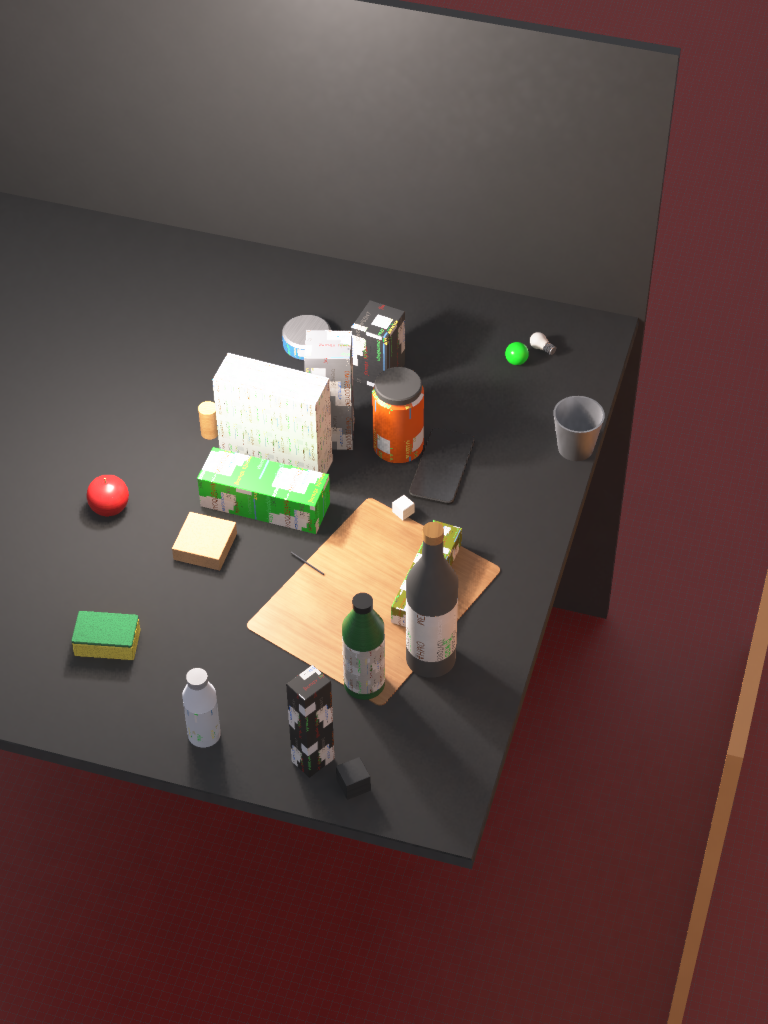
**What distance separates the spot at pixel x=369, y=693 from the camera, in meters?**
2.97

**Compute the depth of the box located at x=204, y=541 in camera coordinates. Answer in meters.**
3.16

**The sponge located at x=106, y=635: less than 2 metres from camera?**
No

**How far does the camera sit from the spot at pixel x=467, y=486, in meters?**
3.27

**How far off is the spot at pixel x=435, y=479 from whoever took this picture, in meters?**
3.27

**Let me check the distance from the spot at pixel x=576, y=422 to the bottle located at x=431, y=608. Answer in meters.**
0.58

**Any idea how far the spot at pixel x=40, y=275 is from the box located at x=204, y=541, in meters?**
0.74

